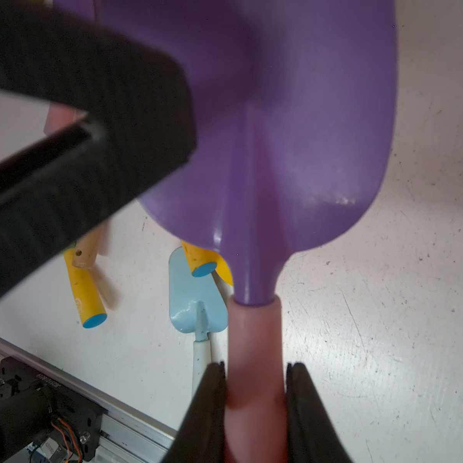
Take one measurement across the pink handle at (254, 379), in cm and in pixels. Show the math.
Real size ≈ 1.8 cm
Edge pixels: (227, 379), (283, 379)
Apparent size = 283 - 227 = 56 px
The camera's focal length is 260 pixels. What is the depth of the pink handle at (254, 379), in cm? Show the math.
Depth = focal length * real size / apparent size = 260 * 1.8 / 56 = 8.4 cm
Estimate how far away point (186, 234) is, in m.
0.086
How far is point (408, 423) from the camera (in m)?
0.226
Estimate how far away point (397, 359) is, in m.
0.227
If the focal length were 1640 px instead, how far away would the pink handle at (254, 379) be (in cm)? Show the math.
Depth = focal length * real size / apparent size = 1640 * 1.8 / 56 = 52.7 cm
